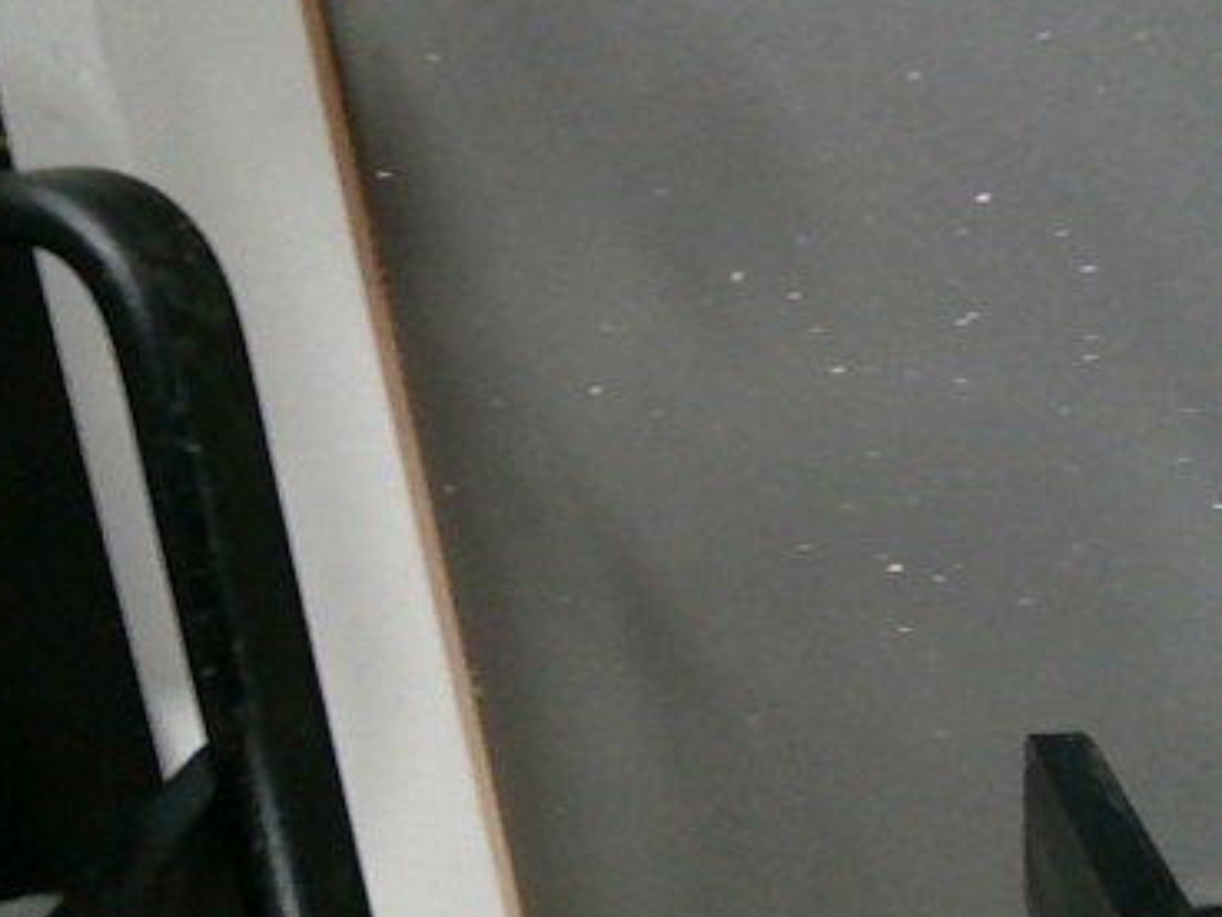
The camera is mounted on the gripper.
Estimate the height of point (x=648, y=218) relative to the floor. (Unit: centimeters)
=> 0.0 cm
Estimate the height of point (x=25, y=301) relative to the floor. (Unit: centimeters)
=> 14.4 cm
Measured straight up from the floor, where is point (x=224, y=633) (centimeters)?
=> 16.6 cm
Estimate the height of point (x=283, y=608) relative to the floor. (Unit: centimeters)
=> 16.0 cm
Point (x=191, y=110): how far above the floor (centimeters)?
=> 6.2 cm
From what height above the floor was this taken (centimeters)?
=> 27.0 cm
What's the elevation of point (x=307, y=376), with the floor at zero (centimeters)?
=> 4.5 cm
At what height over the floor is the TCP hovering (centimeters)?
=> 12.6 cm
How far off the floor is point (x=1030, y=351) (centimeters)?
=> 0.0 cm
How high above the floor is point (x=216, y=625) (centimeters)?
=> 16.6 cm
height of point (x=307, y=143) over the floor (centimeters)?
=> 2.5 cm
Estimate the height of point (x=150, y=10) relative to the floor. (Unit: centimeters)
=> 6.8 cm
